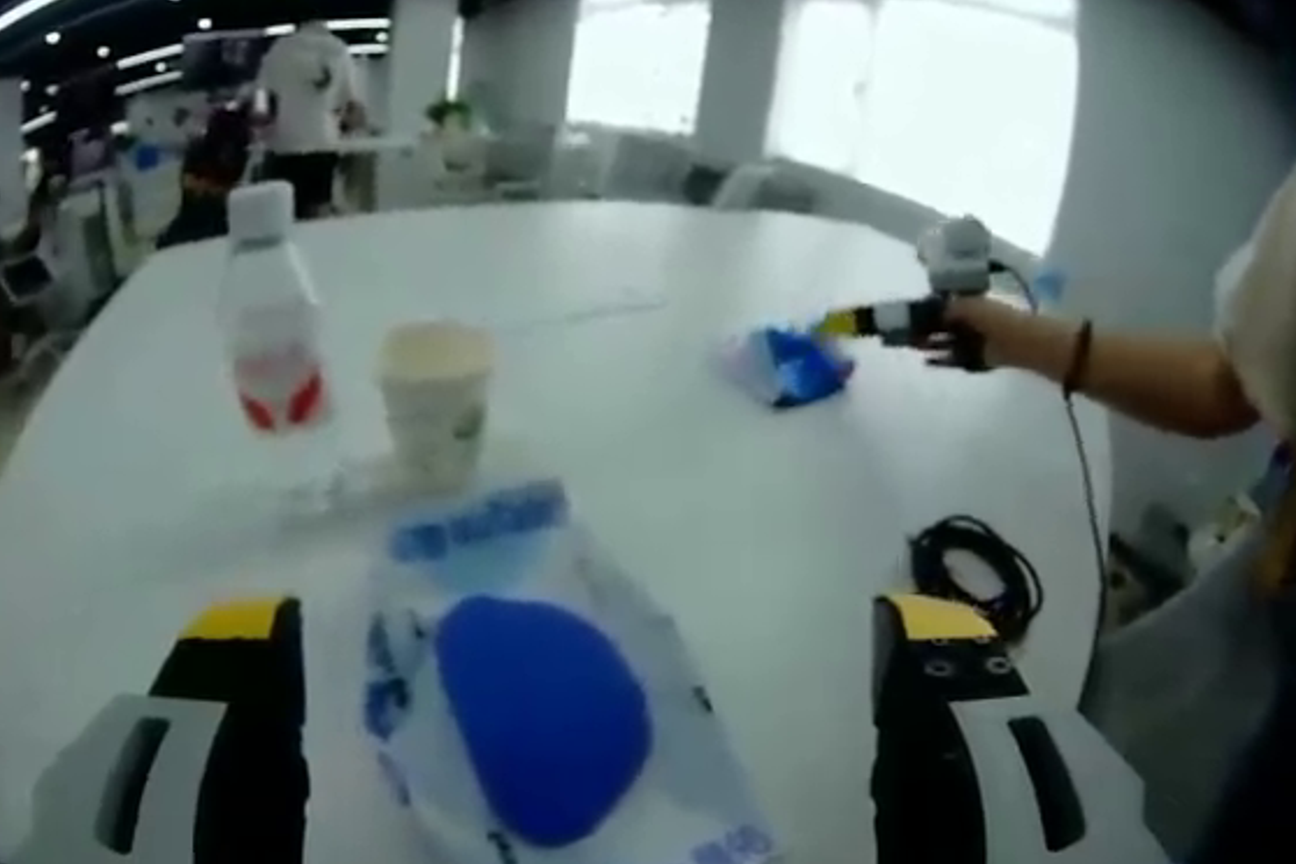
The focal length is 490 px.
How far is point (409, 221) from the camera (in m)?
0.829
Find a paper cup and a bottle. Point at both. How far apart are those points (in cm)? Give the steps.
Paper cup: at (433, 361), depth ≈ 25.5 cm
Bottle: at (268, 296), depth ≈ 18.1 cm
Gap across the image ≈ 6.3 cm
Depth gap = 25.5 - 18.1 = 7.4 cm
Straight-line distance = √(gap across the image² + depth gap²) = √(6.3² + 7.4²) = 9.7 cm
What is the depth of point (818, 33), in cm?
194.9
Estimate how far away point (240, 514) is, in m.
0.229
